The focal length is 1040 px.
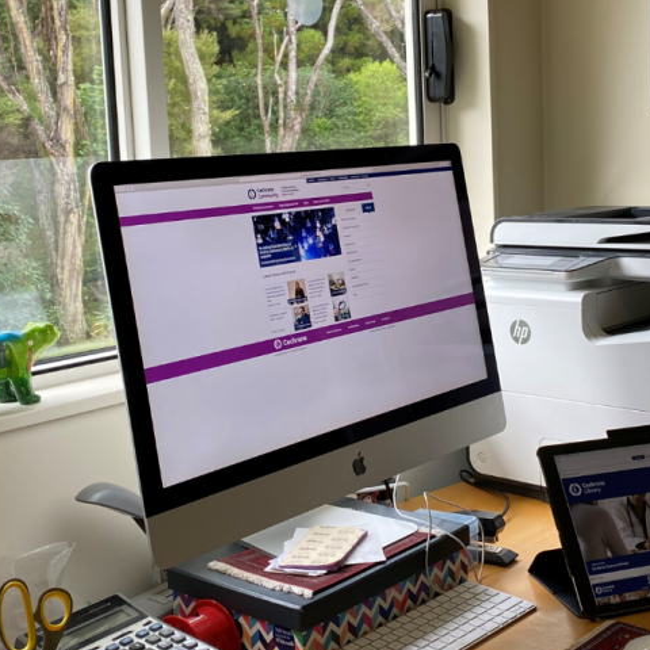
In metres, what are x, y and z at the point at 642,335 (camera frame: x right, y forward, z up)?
(0.45, 1.48, -0.01)

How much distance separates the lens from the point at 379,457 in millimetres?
1258

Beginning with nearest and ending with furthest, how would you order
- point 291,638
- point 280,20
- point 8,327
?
point 291,638 → point 8,327 → point 280,20

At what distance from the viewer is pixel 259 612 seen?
115 cm

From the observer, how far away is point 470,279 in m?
1.41

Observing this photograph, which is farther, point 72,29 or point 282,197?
point 72,29

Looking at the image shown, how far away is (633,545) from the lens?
1.27 metres

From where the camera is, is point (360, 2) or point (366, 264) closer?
point (366, 264)

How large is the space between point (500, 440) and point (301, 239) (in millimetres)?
622

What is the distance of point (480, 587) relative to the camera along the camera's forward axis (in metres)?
1.32

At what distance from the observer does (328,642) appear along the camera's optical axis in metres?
1.15

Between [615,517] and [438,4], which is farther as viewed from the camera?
[438,4]

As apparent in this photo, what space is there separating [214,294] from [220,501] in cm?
21

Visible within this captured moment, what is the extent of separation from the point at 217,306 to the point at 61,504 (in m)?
0.40

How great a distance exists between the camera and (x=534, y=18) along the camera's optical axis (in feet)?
6.51

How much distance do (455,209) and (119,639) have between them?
2.22ft

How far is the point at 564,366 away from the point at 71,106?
80 centimetres

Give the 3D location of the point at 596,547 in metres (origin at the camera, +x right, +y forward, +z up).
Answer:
(0.33, 1.26, -0.27)

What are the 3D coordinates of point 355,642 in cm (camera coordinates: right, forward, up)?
(3, 118, -35)

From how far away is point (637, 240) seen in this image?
1.62 metres

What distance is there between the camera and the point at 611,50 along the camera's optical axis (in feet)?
6.26

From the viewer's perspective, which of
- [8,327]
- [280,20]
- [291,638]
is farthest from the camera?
[280,20]

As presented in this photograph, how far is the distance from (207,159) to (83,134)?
0.40 m
